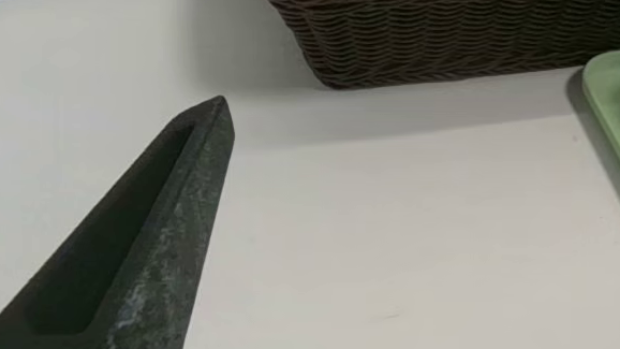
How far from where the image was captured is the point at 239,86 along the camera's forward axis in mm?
468

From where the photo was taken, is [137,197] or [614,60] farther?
[614,60]

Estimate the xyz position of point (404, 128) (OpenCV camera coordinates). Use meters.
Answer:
(0.059, -0.029, 0.424)

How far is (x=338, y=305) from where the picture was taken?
34.3cm

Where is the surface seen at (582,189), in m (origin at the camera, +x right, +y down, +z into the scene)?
(0.154, 0.009, 0.373)

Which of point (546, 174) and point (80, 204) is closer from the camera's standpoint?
point (546, 174)

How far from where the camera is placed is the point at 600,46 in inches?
17.12

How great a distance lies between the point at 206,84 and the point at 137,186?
1.250ft

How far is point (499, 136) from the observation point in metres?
0.41

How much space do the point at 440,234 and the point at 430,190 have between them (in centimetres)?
3.2

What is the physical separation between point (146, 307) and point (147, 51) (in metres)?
0.44

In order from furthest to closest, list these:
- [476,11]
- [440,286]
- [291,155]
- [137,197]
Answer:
[291,155]
[476,11]
[440,286]
[137,197]

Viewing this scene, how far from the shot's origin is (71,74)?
49.6 cm

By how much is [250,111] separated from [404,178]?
11.5cm

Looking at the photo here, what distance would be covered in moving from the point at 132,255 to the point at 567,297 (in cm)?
28.4

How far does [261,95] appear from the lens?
1.512ft

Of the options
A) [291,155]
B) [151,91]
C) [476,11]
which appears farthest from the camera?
[151,91]

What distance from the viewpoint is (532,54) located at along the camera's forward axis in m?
0.44

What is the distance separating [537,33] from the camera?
0.42m

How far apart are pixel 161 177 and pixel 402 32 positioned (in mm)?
323

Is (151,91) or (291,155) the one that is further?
(151,91)

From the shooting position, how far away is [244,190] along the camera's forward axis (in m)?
0.40

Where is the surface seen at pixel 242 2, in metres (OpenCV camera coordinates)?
(-0.050, -0.132, 0.541)
